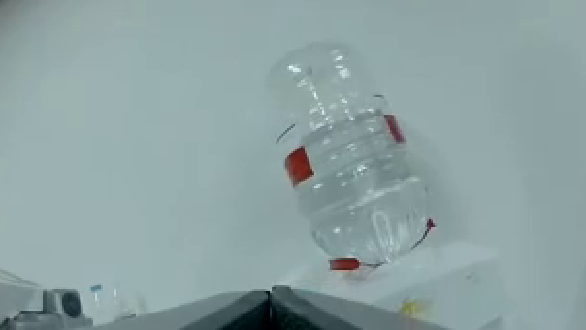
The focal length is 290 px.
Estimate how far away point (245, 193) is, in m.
0.812
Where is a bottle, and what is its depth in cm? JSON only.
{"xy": [361, 197], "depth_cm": 48.3}
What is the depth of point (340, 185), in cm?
49.6
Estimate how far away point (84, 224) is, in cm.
87.9
